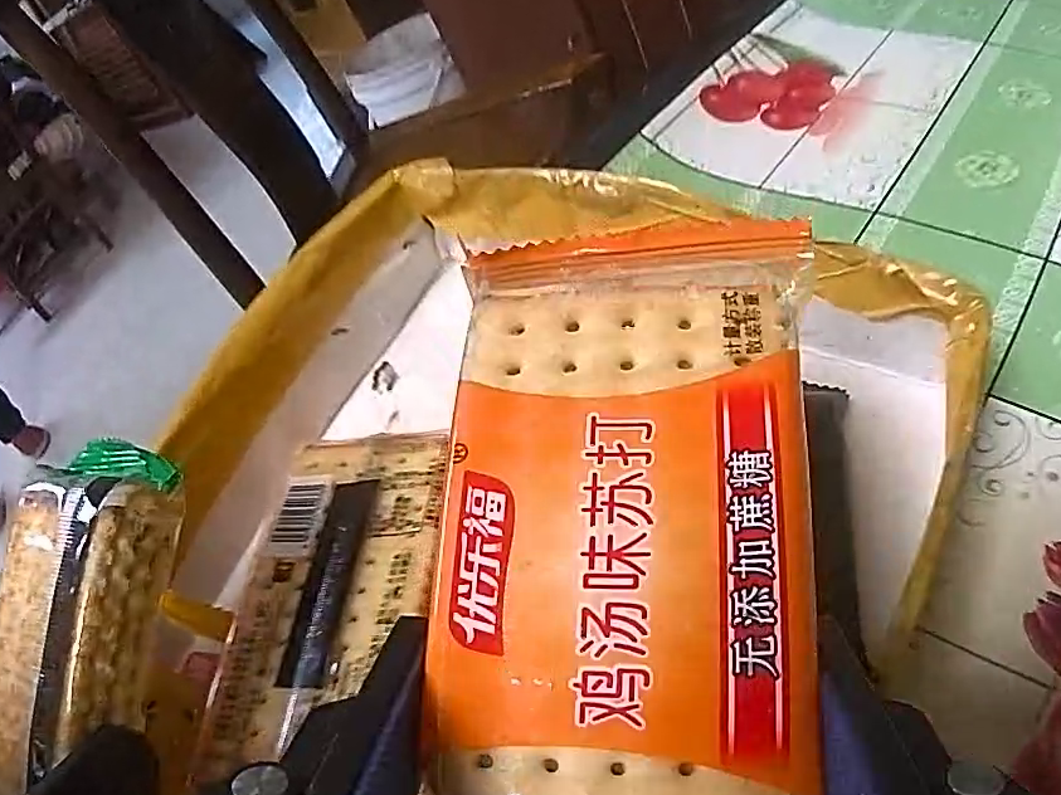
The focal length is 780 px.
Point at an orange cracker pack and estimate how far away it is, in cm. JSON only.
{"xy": [622, 710], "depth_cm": 9.9}
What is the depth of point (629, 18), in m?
1.241
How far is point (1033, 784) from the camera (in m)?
0.132
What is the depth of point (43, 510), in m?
0.130
